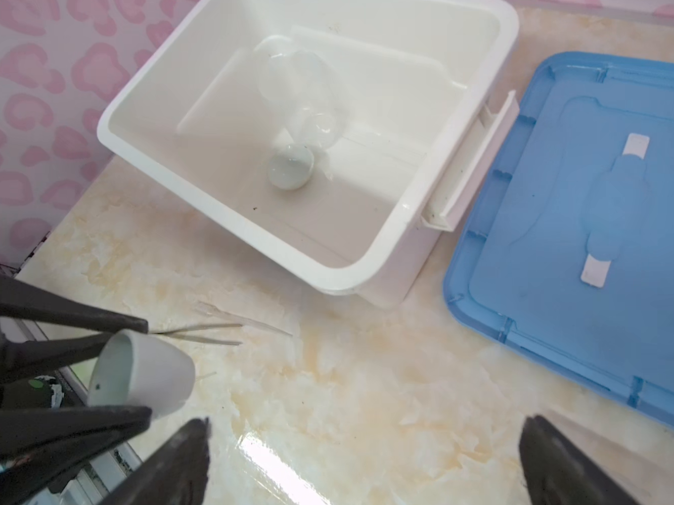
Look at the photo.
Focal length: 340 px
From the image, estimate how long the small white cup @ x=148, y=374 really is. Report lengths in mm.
Estimated 50 millimeters.

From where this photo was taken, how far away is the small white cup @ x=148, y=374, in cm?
Roughly 16.3 centimeters.

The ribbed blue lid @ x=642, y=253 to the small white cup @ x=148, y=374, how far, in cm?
Somewhere around 39.2 centimeters.

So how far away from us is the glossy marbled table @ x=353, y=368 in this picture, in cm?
I'd estimate 34.7 centimeters.

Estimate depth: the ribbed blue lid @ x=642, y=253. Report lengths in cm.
The ribbed blue lid @ x=642, y=253 sits about 31.1 centimeters away.

